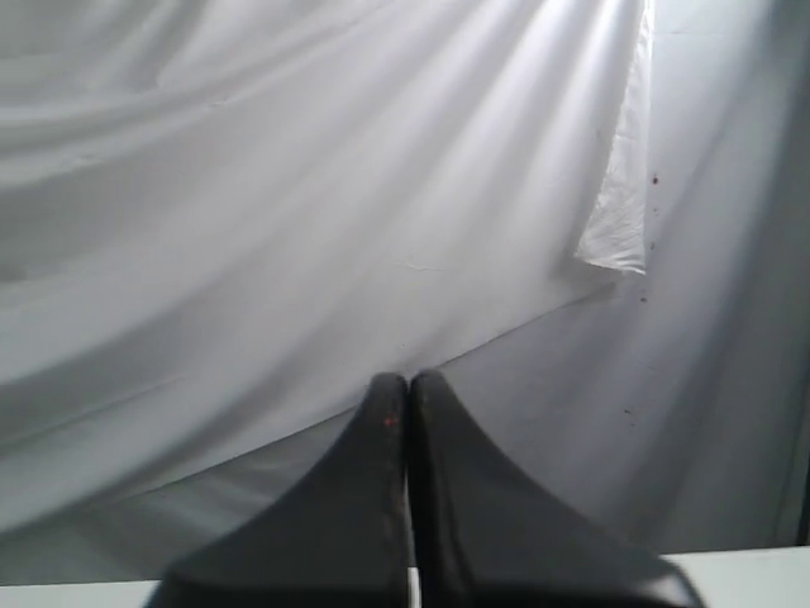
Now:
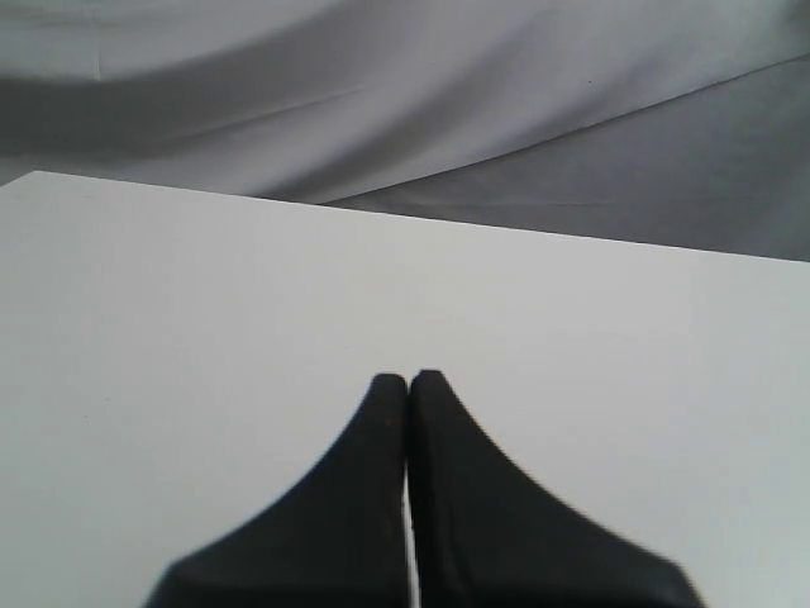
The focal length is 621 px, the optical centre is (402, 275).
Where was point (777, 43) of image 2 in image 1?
[546, 297]
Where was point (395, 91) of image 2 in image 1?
[224, 377]
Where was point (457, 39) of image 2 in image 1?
[278, 327]
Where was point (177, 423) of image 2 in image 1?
out of view
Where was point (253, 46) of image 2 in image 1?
[71, 359]
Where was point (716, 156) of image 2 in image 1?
[520, 387]
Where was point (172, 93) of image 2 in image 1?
out of view
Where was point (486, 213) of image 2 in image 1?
hidden
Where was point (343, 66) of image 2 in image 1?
[168, 363]
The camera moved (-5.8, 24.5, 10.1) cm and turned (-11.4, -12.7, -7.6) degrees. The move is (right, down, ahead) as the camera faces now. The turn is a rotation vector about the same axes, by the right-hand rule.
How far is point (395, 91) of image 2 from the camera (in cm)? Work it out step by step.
Same point in image 1: (224, 377)
Lens distortion: small
With the camera's turn undone = (224, 377) rotated by (11.4, 12.7, 7.6) degrees = (364, 237)
Disparity in y = 237 - 91 = 146 px
Pixels from centre = 237 - 275 = -38 px
Depth = (focal length × move down - pixels from centre × move ahead) / disparity = (621 × 24.5 - (-38) × 10.1) / 146 = (15214.5 - (-383.8)) / 146 = 15598.3 / 146 = 106.8 cm
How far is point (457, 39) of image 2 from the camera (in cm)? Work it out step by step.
Same point in image 1: (278, 327)
Lens distortion: small
With the camera's turn undone = (278, 327) rotated by (11.4, 12.7, 7.6) degrees = (420, 195)
Disparity in y = 195 - 39 = 156 px
Pixels from centre = 195 - 275 = -80 px
Depth = (focal length × move down - pixels from centre × move ahead) / disparity = (621 × 24.5 - (-80) × 10.1) / 156 = (15214.5 - (-808)) / 156 = 16022.5 / 156 = 102.7 cm
